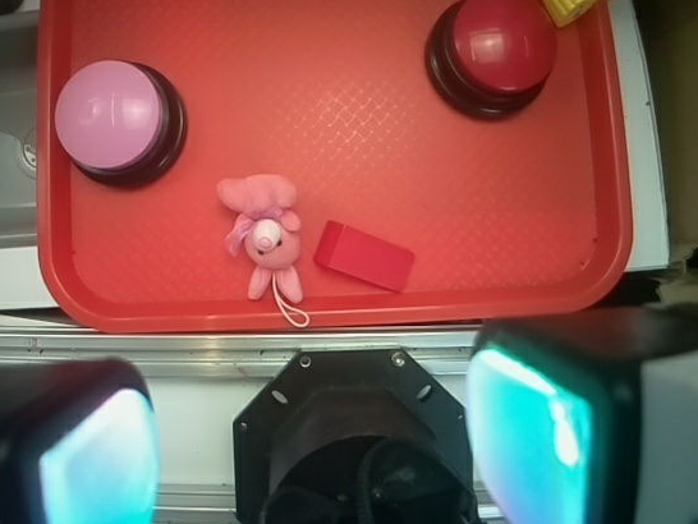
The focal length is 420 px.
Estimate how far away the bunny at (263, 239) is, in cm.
28.0
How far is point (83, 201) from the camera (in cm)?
28.8
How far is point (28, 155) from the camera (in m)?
0.29
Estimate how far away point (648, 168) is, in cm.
30.0
